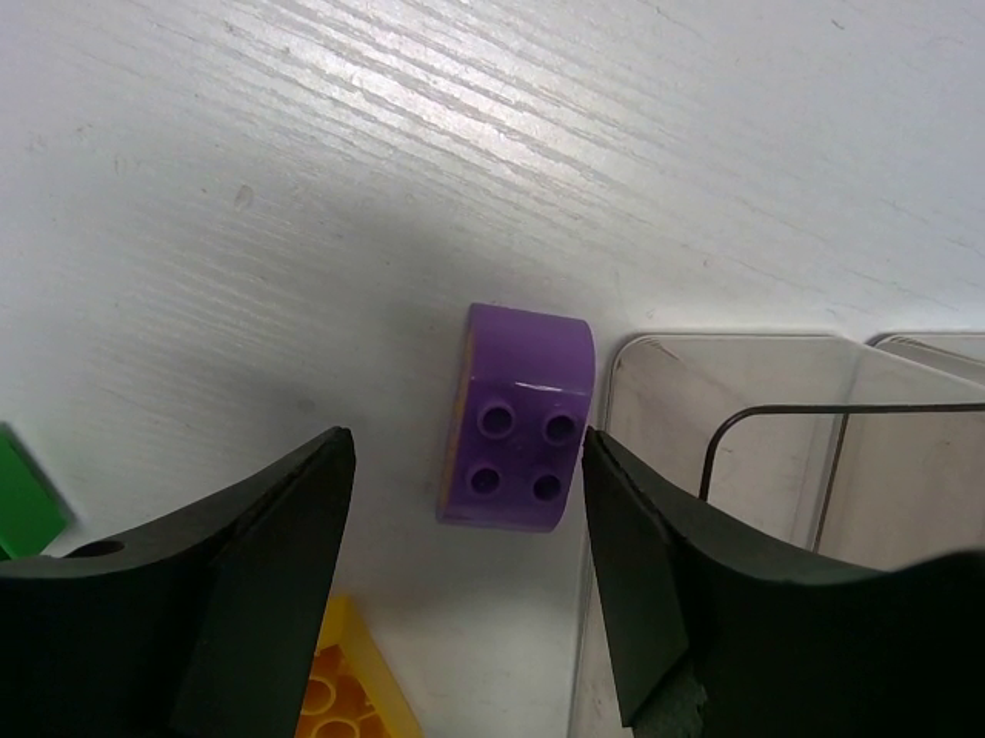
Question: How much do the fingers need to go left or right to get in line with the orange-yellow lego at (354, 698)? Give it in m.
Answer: Left by 0.032 m

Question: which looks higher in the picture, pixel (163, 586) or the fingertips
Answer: The fingertips

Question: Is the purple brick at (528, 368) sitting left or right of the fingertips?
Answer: Right

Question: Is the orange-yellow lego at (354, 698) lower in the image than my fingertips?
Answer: Yes

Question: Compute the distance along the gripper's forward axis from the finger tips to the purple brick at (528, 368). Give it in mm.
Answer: 14 mm

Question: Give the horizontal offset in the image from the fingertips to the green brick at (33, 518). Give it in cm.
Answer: Left by 10.6 cm

